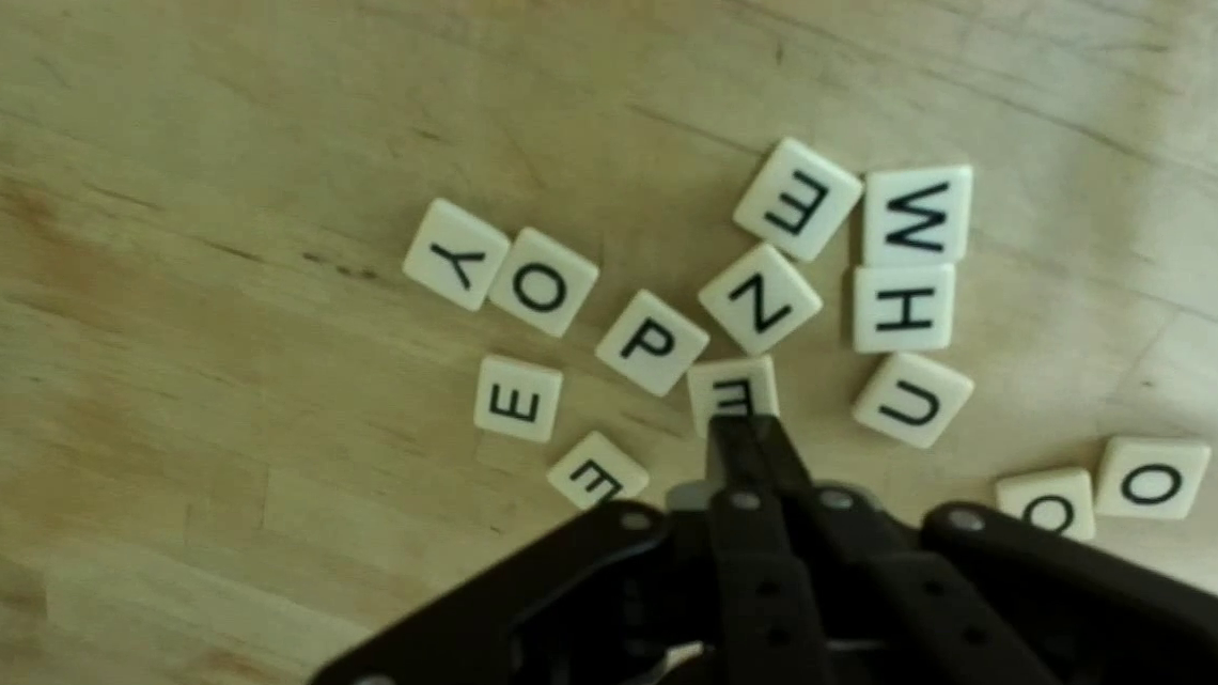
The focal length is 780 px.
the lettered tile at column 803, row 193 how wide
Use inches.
The width across the lettered tile at column 803, row 193 works out to 0.7 in.
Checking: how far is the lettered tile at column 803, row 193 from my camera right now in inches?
Seen from the camera, the lettered tile at column 803, row 193 lies at a depth of 6.0 in.
